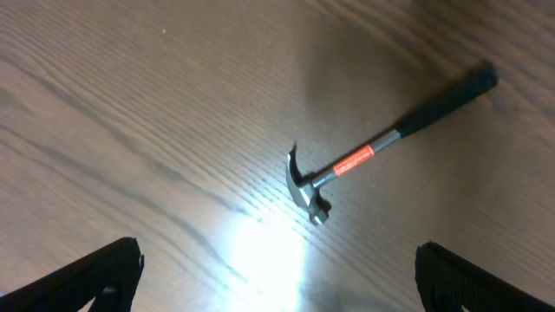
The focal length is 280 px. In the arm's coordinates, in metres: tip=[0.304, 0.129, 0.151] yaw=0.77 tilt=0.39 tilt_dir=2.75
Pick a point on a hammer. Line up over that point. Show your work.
Hammer: at (303, 185)
Spot straight below the gripper: (306, 178)
Error right in the image ≈ -0.002 m
Error up in the image ≈ -0.005 m
Image right, in the arm's axes = (cos(yaw), sin(yaw)) = (cos(0.77), sin(0.77)) = (0.718, 0.696)
Image up, in the arm's axes = (-sin(yaw), cos(yaw)) = (-0.696, 0.718)
Move = error right · image right + error up · image up = -0.002 · (0.718, 0.696) + (-0.005) · (-0.696, 0.718) = (0.002, -0.005) m
Target = tip + move = (0.304, 0.129) + (0.002, -0.005) = (0.306, 0.124) m
Distance to move = √(0.002² + (-0.005)²) = 0.005 m
Lined up to begin with (within 0.02 m)? 0.005 < 0.02, so yes
